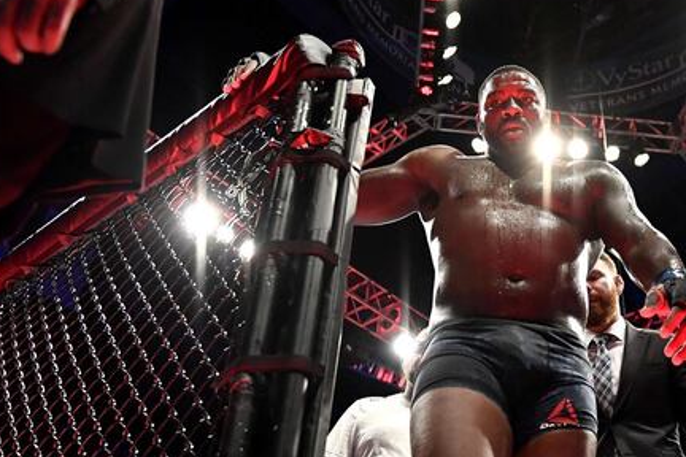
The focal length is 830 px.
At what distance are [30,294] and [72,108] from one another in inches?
72.7

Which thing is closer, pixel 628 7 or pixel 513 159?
pixel 513 159

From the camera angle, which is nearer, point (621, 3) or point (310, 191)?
point (310, 191)

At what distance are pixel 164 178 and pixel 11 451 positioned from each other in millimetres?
1532

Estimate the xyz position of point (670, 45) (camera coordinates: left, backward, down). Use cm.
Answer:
(-446, -1075, -251)

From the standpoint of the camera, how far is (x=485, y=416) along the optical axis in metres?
2.20

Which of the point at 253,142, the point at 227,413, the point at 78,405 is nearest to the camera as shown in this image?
the point at 227,413

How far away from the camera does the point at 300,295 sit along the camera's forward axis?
1.45 m

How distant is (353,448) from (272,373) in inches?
98.8

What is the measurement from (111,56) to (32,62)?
13 cm

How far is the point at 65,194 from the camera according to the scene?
4.41 ft

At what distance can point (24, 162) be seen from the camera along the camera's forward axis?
122cm

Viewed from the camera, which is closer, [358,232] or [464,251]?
[464,251]

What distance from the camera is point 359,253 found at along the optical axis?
13.8 m

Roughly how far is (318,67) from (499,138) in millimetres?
1360

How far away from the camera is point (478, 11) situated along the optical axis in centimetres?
1272

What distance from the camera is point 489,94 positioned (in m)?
3.11

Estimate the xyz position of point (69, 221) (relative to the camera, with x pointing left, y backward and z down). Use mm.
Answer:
(781, -2519, -21)

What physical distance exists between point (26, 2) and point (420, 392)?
1.60 meters

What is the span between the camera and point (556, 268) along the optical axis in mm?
2562

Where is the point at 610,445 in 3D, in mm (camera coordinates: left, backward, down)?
(-1171, -3510, 954)

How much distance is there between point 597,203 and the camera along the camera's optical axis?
270 cm

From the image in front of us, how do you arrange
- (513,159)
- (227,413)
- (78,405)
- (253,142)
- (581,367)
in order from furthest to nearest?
(78,405), (513,159), (581,367), (253,142), (227,413)
